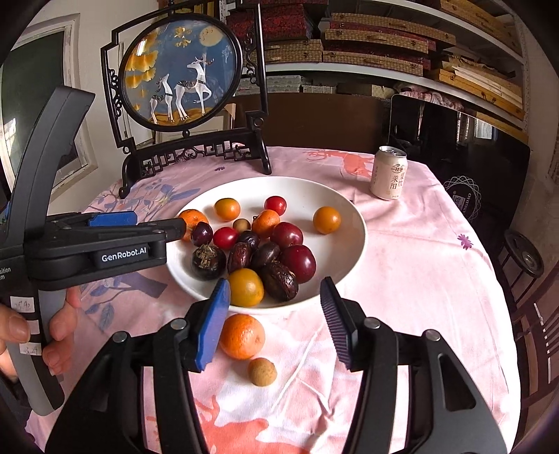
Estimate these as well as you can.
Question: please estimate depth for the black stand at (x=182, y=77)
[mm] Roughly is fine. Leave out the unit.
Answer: 365

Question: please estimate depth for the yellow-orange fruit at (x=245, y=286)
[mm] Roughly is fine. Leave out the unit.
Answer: 182

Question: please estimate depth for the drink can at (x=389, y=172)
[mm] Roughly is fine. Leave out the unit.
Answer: 327

